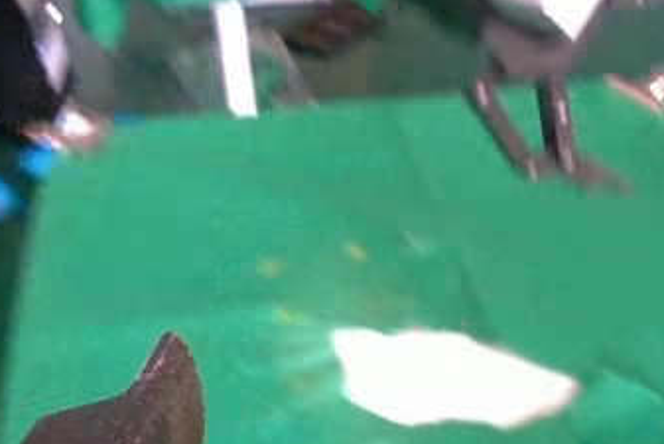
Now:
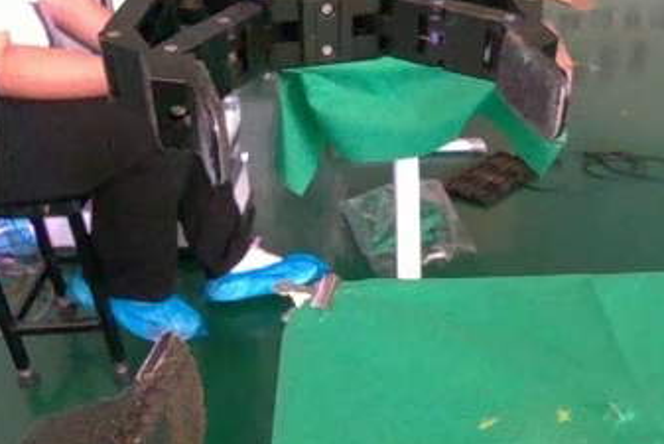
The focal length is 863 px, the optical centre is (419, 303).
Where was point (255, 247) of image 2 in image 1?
[66, 109]
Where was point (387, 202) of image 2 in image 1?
[214, 53]
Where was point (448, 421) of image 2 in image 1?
[225, 267]
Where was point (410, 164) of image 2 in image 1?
[232, 7]
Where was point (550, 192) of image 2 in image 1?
[393, 36]
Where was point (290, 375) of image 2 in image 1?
[44, 230]
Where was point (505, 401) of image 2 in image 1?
[291, 240]
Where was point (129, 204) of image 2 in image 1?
out of view
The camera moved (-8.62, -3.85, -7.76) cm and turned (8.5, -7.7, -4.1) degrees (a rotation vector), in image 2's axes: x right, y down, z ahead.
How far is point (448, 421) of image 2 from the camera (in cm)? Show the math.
Same point in image 1: (225, 267)
Lens distortion: small
Without the rotation = (225, 267) rotated by (-8.5, 7.7, 4.1) degrees = (342, 385)
Shift in x = 342 - 448 = -106 px
Pixels from centre = 342 - 419 = -77 px
Depth = (focal length · move right - pixels from centre · move ahead) / shift = (863 · (-8.62) - (-77) · (-7.76)) / (-106) = (-7439.06 - 597.52) / (-106) = -8036.58 / (-106) = 75.8 cm
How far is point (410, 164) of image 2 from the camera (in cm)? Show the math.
Same point in image 1: (232, 7)
Lens distortion: small
Without the rotation = (232, 7) rotated by (-8.5, 7.7, 4.1) degrees = (371, 140)
Shift in x = 371 - 410 = -39 px
Pixels from centre = 371 - 419 = -48 px
Depth = (focal length · move right - pixels from centre · move ahead) / shift = (863 · (-8.62) - (-48) · (-7.76)) / (-39) = (-7439.06 - 372.48) / (-39) = -7811.54 / (-39) = 200.3 cm
